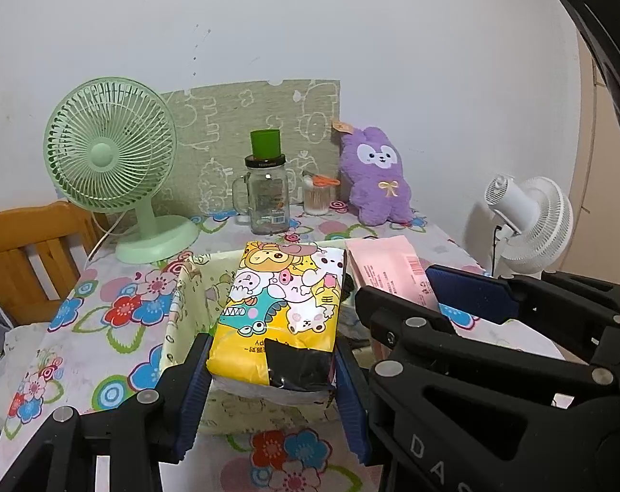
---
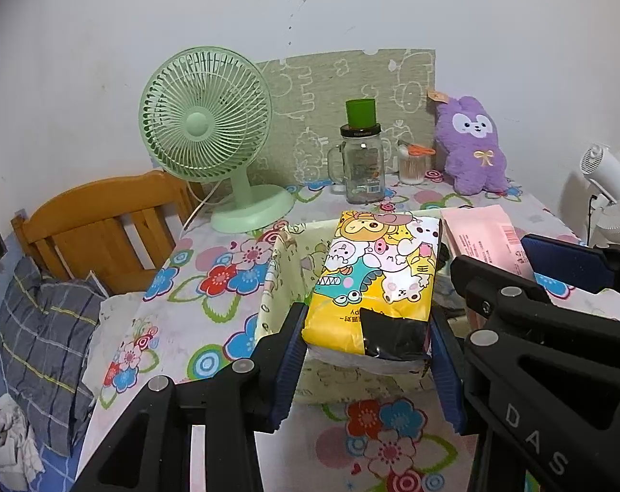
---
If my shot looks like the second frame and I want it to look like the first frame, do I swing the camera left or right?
Right
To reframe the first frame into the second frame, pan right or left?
Left
